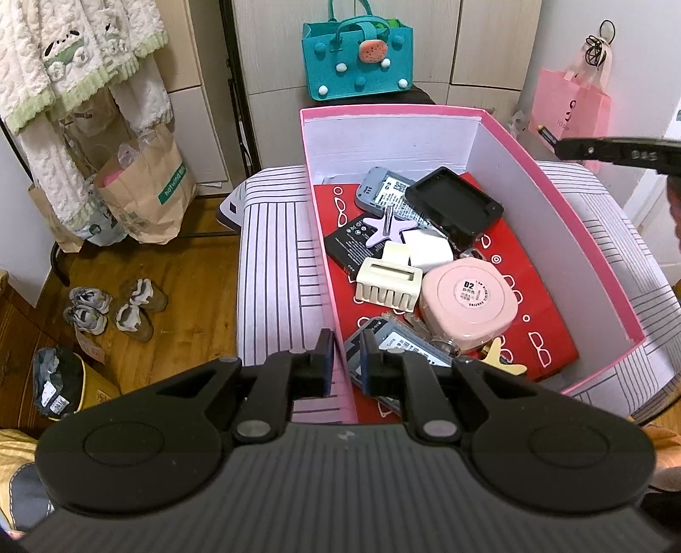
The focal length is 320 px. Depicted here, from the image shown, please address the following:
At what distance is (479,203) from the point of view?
0.298 m

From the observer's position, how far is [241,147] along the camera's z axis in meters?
1.247

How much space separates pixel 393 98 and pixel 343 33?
24.8 centimetres

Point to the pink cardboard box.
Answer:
(587, 238)

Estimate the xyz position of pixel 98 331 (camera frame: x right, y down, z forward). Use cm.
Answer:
(-92.0, 25.4, 91.1)

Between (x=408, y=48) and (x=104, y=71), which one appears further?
(x=408, y=48)

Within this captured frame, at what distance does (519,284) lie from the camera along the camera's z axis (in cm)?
25.9

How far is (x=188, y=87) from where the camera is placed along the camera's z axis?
904mm

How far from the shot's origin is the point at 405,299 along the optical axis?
0.821 ft

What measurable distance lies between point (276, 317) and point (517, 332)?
0.206 metres

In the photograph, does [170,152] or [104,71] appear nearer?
[104,71]

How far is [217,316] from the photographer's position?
3.291 feet

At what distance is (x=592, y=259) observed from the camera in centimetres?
18.9

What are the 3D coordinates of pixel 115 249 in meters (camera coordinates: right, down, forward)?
(-1.040, -0.068, 1.170)

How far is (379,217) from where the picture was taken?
321 millimetres

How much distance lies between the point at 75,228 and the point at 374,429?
3.048 feet

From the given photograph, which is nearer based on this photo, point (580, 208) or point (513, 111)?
point (580, 208)

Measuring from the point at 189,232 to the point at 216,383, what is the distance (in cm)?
128.7
